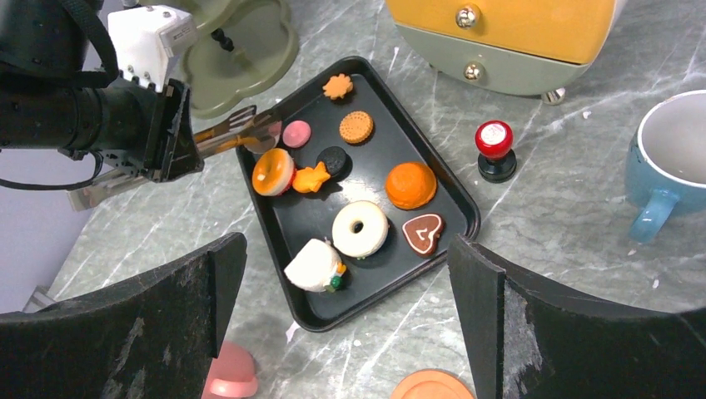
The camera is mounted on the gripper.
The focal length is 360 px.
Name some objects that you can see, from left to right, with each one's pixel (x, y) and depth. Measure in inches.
- black baking tray: [289, 220]; 19.5 in
- black cookie: [335, 160]; 19.0 in
- round brown cookie: [357, 125]; 19.6 in
- white donut: [360, 228]; 17.0 in
- orange bun: [408, 186]; 16.6 in
- heart-shaped chocolate: [422, 233]; 16.1 in
- yellow green toaster: [519, 47]; 13.6 in
- blue mug: [665, 176]; 10.2 in

